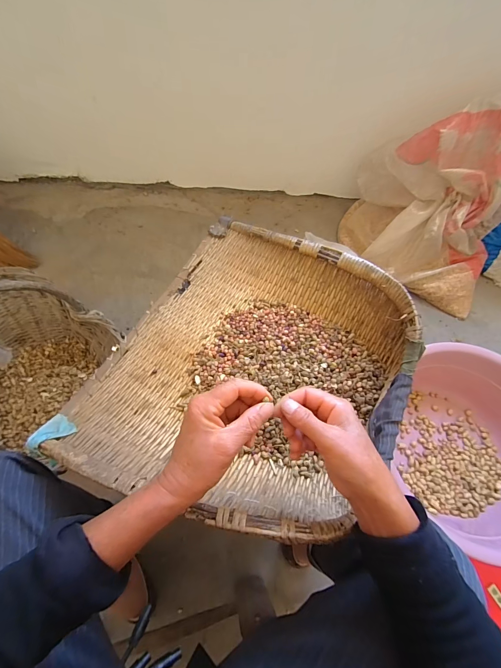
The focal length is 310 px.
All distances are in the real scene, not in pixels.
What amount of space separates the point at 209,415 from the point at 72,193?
126.3 cm

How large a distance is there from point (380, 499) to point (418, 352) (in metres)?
0.259

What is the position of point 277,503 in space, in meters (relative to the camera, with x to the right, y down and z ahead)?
(0.034, 0.214, 0.385)

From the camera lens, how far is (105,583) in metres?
0.253

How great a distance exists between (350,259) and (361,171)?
29.07 inches

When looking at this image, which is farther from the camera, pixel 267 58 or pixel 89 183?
pixel 89 183

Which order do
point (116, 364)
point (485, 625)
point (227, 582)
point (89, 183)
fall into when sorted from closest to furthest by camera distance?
point (485, 625), point (116, 364), point (227, 582), point (89, 183)

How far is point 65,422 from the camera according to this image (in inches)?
18.21

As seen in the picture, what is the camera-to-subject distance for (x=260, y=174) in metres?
1.215

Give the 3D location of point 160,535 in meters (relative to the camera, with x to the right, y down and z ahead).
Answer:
(-0.205, 0.458, 0.695)

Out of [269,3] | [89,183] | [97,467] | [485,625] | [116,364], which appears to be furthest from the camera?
[89,183]

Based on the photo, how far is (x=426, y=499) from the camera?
746mm

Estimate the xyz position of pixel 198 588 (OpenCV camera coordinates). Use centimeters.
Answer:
(-11.6, 56.2, 67.3)

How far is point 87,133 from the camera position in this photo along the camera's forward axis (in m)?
1.124

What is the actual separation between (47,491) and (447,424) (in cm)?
92.4

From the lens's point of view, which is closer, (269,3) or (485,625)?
(485,625)

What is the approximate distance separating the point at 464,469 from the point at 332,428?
0.729 m

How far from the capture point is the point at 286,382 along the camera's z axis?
1.639 feet

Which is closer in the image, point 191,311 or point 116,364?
point 116,364

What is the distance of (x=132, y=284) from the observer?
3.335ft

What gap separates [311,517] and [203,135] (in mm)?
1282

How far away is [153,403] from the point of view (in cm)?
50.0

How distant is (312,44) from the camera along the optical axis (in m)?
1.026
